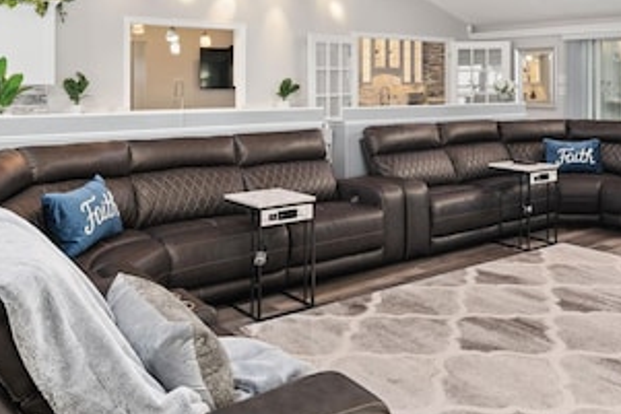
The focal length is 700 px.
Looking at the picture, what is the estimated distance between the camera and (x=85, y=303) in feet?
4.89

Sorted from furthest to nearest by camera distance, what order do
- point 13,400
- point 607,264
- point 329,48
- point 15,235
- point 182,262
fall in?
point 329,48 > point 607,264 > point 182,262 > point 15,235 > point 13,400

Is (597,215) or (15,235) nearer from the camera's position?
(15,235)

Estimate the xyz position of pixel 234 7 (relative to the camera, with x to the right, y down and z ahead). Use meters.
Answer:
(-0.83, -2.25, 7.99)

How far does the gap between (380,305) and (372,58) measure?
608 cm

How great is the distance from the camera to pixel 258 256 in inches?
165

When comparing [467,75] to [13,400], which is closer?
[13,400]

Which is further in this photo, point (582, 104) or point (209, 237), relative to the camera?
point (582, 104)

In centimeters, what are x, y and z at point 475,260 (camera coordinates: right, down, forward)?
(124, 40, 520)

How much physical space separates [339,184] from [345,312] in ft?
4.93

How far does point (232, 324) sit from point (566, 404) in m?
1.94

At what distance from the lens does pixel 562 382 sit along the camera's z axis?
10.1 ft

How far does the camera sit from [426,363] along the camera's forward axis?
336cm

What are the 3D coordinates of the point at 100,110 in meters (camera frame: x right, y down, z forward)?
(-2.03, -0.96, 7.26)

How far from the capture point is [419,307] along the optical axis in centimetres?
416

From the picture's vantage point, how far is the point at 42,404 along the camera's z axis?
145 cm

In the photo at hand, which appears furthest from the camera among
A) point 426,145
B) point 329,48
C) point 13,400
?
point 329,48

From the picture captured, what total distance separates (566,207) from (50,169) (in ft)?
13.8

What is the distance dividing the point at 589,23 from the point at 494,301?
5.69 metres

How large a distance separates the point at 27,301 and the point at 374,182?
4005 mm

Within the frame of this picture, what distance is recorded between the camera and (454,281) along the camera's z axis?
4664 mm

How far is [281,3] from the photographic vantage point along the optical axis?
8.30 metres

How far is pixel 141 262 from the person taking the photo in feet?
12.7
